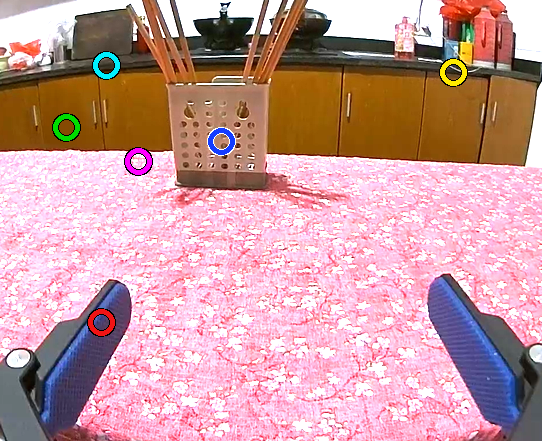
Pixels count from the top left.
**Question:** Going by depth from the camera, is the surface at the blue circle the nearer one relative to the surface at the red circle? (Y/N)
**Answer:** N

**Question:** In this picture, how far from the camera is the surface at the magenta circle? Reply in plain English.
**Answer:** The camera is 58.4 cm from the surface at the magenta circle.

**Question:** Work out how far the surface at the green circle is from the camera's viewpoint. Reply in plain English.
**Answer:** 156.2 cm or so.

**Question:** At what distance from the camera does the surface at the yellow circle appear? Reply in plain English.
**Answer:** That's 148.2 cm.

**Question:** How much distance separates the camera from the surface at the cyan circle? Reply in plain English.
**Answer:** Estimated at 144.0 cm.

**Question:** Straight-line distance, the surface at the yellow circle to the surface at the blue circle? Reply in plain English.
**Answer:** About 152.8 cm, straight-line.

